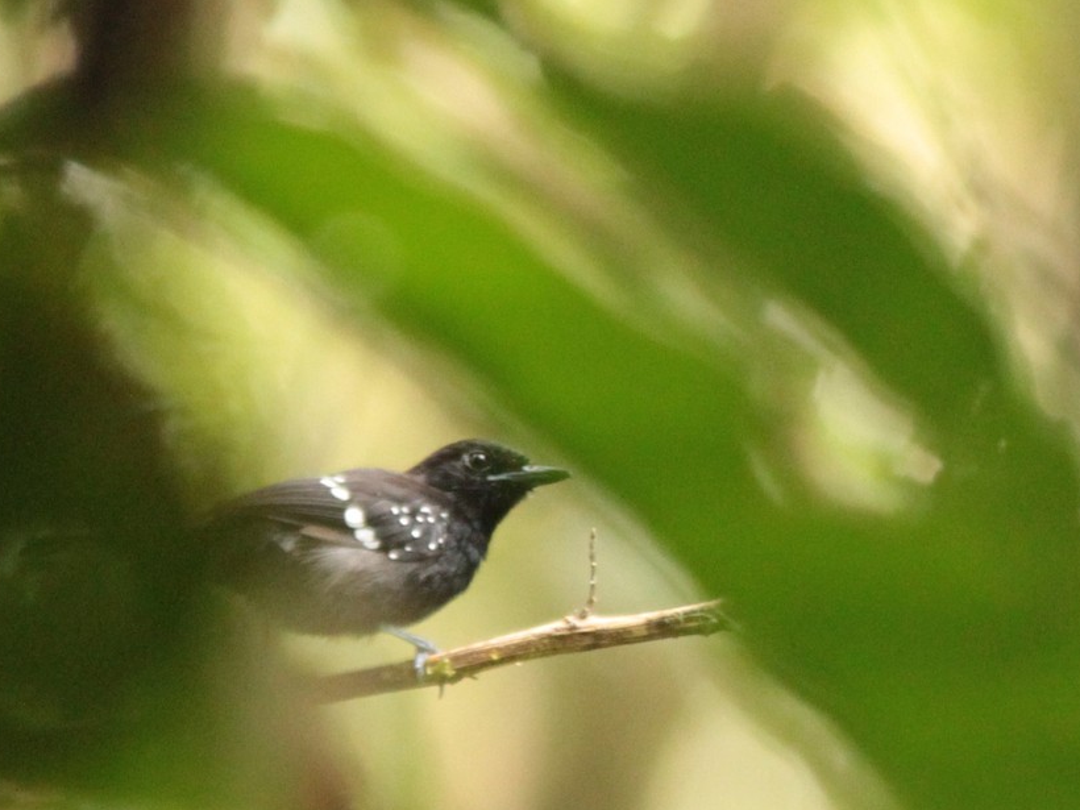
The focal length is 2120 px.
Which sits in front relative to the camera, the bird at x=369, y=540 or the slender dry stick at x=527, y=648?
The slender dry stick is closer to the camera.
